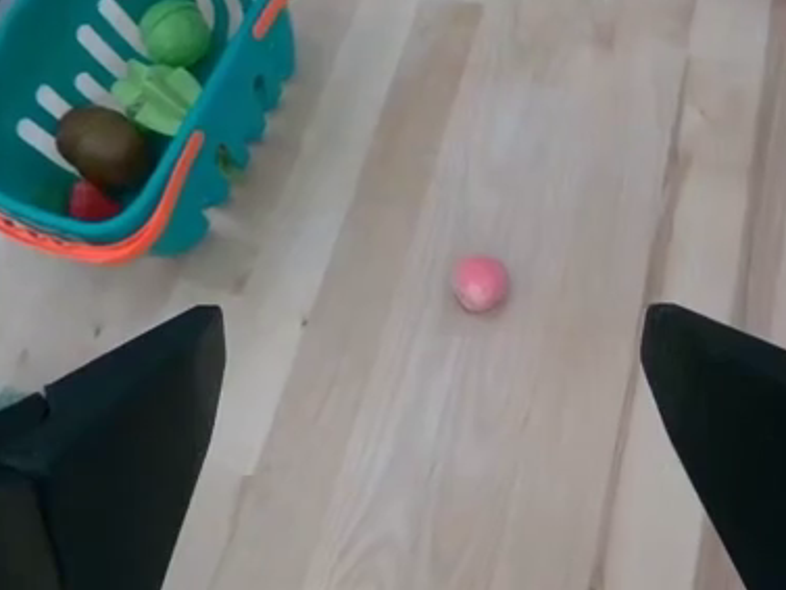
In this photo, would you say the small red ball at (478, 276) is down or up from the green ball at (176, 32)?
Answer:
down
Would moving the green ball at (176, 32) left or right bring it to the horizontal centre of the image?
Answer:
right
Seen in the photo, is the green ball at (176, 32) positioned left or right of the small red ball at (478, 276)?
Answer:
left
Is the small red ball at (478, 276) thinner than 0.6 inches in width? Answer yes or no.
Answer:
no
